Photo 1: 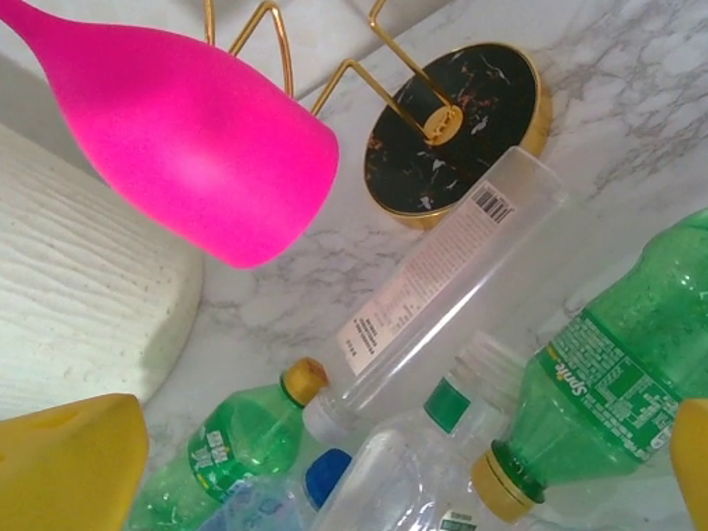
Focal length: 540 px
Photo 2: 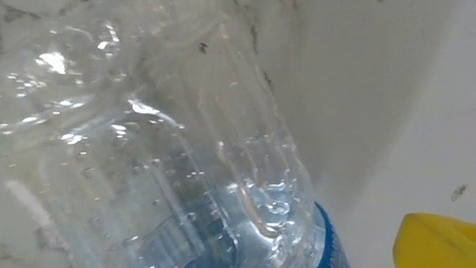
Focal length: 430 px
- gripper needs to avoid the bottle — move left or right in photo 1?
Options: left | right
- left
